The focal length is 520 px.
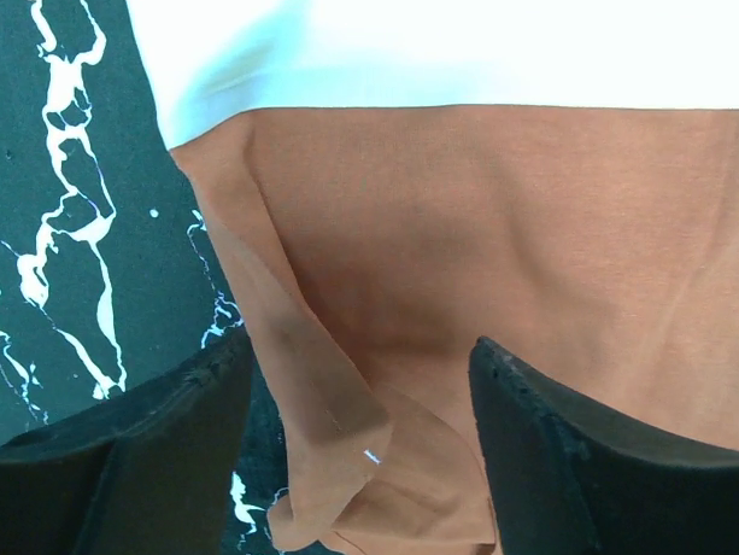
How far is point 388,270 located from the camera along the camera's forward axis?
16.4cm

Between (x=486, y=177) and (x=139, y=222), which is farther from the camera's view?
(x=139, y=222)

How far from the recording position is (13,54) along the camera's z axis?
0.15 m

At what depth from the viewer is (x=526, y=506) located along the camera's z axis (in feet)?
0.31

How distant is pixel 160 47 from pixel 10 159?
70 mm

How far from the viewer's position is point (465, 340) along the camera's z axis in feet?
0.56

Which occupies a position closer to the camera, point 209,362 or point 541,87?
point 209,362

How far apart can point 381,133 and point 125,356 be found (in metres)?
0.13

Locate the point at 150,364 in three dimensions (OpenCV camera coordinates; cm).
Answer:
(-8.2, 3.3, 19.4)

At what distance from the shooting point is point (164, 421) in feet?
0.28

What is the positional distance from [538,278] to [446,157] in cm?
4.7

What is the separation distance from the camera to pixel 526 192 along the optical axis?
15.1cm

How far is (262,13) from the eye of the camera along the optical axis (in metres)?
0.14

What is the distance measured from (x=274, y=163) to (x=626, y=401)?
0.14 metres

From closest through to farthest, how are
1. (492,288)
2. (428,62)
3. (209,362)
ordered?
(209,362) → (428,62) → (492,288)

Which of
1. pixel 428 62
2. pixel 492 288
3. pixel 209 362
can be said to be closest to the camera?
pixel 209 362

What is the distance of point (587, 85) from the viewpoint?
13.7 centimetres

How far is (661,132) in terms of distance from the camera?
140mm

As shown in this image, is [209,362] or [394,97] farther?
[394,97]

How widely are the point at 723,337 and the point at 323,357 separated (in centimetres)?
12.5

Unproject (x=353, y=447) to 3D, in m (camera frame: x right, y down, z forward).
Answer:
(-0.005, 0.054, 0.166)

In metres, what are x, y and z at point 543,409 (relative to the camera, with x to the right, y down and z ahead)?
(0.030, 0.023, 0.090)

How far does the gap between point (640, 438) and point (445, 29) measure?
10.8 cm
